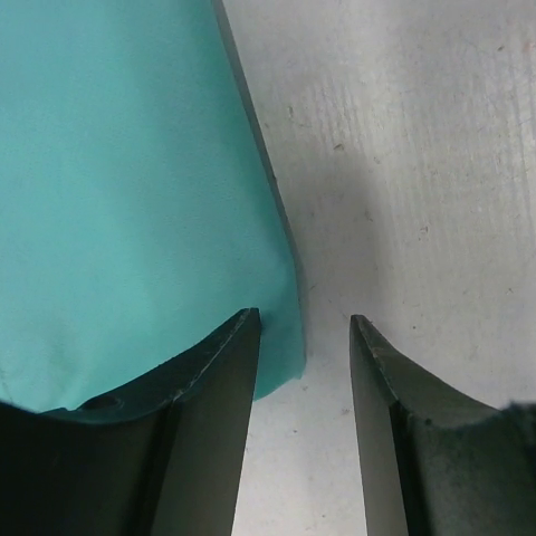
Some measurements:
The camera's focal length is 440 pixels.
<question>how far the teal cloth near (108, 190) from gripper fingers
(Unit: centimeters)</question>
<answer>~9.1cm.</answer>
